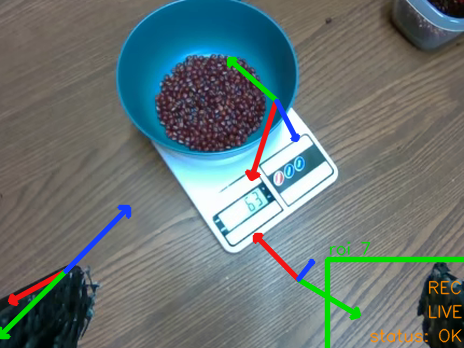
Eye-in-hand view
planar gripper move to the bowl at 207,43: 5.9 centimetres to the left, 2.0 centimetres up
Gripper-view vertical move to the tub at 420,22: up
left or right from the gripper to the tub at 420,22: right
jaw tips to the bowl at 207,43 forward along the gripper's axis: 33.7 centimetres
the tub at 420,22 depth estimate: 42.6 centimetres
